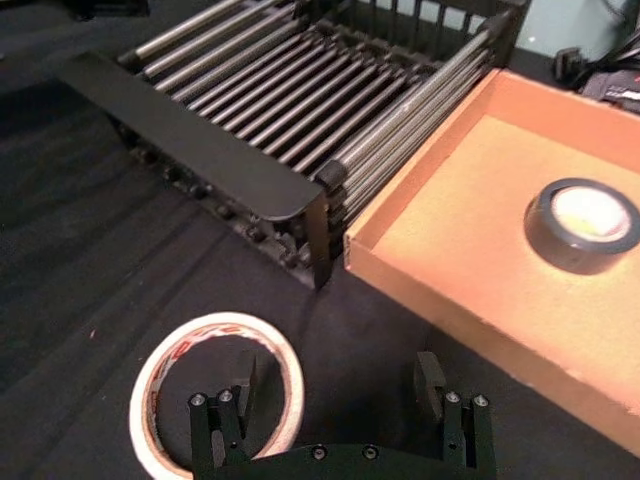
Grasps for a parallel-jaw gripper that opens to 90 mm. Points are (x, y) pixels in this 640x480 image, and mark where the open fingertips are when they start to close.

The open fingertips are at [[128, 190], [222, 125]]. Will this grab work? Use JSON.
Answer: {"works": true}

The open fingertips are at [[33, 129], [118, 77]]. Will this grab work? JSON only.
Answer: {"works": false, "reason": "off_balance"}

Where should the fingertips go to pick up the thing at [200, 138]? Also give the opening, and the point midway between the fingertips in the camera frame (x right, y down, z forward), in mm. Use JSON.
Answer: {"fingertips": [[109, 179], [220, 121]], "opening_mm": 79, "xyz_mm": [-100, -63, 253]}

